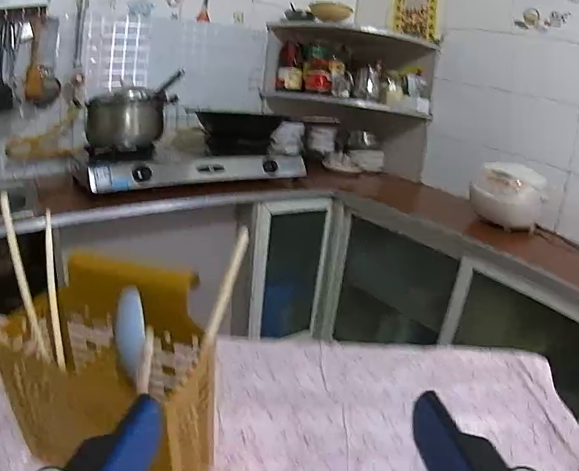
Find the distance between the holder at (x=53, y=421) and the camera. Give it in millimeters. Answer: The camera is 226 millimetres from the holder at (x=53, y=421).
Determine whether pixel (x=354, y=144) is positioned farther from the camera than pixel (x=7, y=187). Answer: Yep
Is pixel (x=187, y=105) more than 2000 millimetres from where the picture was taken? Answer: Nope
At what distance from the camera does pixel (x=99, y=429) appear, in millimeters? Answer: The camera is 213 millimetres from pixel (x=99, y=429).
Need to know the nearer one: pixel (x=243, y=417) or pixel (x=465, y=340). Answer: Pixel (x=243, y=417), by the look of it.
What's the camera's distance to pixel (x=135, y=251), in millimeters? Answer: Somewhere near 1060 millimetres.
